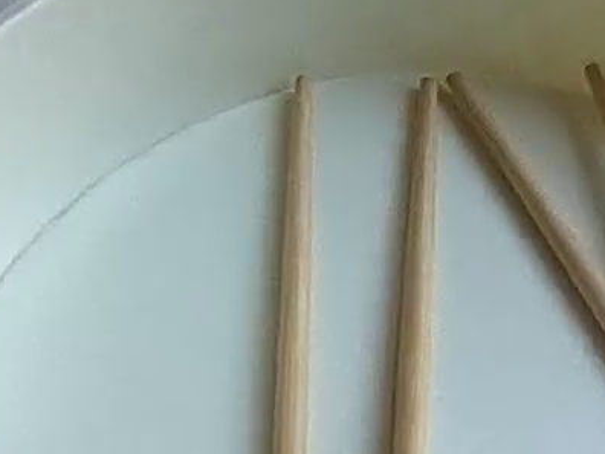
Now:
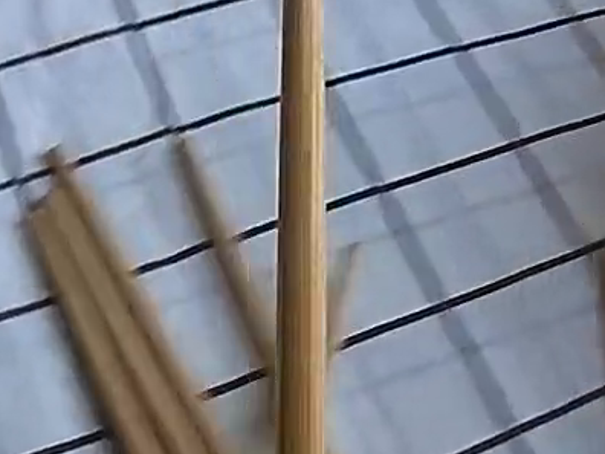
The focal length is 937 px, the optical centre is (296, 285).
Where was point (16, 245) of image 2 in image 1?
out of view
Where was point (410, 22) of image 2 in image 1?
out of view
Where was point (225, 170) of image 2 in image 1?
out of view
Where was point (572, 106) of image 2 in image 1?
out of view
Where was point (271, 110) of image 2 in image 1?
out of view
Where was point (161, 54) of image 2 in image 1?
out of view
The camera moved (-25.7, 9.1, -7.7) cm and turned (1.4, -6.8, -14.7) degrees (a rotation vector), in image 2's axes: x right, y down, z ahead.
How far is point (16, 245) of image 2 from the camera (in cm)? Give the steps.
Same point in image 1: out of view, so can't triangulate
Depth: about 24.4 cm
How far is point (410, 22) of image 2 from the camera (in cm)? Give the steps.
Same point in image 1: out of view, so can't triangulate
Depth: about 29.1 cm
